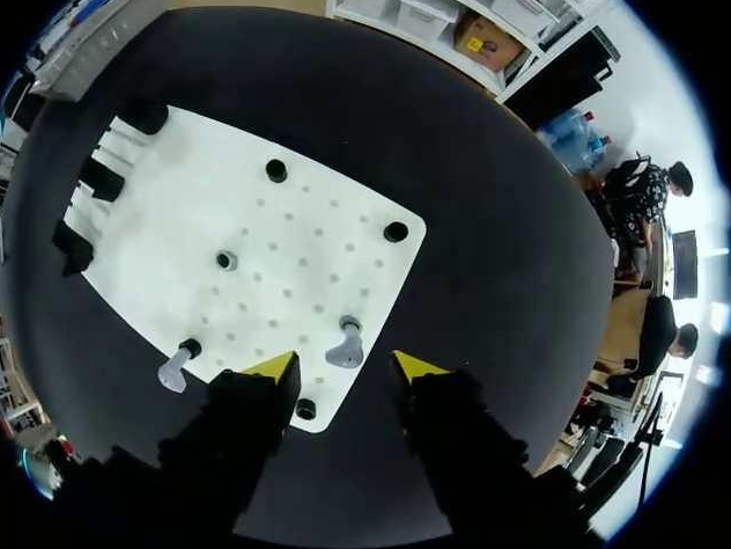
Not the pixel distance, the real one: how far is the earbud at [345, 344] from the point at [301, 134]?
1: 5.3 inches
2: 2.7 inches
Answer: 1
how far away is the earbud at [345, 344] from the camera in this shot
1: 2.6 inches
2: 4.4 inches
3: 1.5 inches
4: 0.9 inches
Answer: 2
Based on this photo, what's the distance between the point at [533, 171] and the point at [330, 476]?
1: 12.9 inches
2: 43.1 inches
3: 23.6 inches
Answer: 1
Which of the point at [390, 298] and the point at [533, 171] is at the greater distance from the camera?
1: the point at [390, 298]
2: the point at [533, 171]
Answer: 2
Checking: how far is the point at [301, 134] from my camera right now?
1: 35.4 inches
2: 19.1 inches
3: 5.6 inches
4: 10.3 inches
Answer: 3
